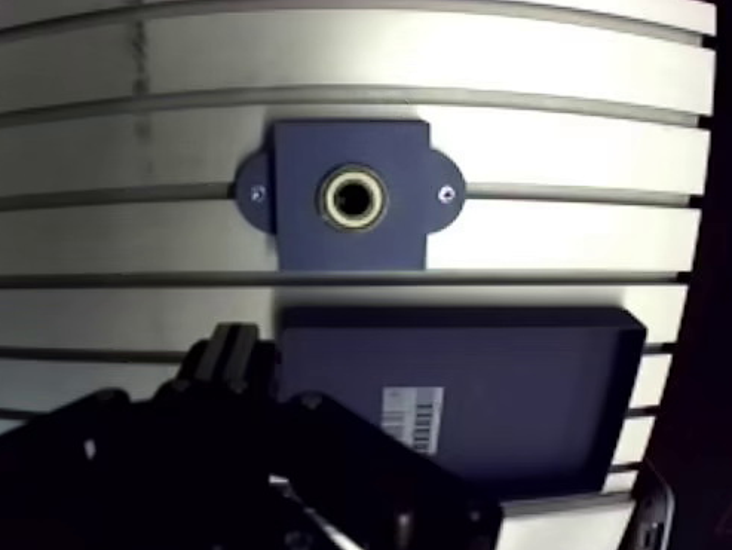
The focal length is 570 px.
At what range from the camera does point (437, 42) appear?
274 mm

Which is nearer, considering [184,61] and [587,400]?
[184,61]

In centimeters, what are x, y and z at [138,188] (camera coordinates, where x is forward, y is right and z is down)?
(29.7, -12.6, -4.9)

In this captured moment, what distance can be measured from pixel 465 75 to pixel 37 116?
0.239 m

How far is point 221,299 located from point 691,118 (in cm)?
30.4

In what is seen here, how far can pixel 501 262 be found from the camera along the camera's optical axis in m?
0.316

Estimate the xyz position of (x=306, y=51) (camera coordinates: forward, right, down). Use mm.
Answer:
(272, -29, -113)

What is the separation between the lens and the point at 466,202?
0.998ft

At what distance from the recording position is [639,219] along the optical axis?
1.024 feet

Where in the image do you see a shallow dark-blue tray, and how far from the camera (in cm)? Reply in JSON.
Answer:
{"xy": [517, 367], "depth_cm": 33.5}

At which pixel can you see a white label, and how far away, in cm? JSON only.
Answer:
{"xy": [416, 415], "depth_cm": 34.0}

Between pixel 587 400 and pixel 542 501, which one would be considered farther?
pixel 542 501

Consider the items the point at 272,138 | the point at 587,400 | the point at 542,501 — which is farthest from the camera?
the point at 542,501

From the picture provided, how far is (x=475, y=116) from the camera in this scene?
28.9 centimetres

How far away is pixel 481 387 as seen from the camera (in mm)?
337

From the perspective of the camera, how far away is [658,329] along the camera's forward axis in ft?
1.108

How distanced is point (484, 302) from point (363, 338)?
73mm

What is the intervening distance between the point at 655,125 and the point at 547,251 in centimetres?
10.1

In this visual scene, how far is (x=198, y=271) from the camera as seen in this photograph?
307 mm
